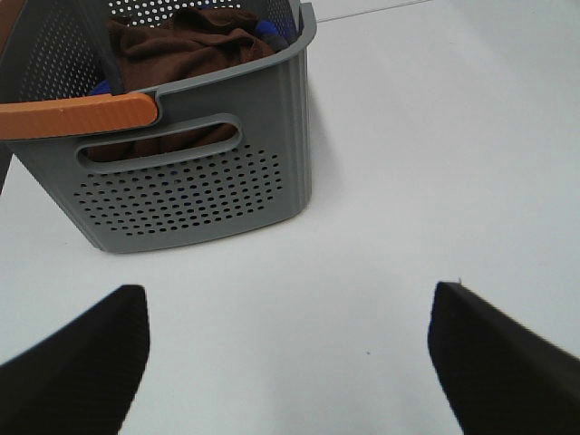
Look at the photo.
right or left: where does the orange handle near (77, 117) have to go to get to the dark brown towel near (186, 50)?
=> right
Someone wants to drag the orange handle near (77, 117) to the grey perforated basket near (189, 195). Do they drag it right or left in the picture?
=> right
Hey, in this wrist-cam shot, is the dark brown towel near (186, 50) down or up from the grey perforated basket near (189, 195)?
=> up
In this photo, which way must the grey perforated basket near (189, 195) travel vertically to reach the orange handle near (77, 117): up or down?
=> up
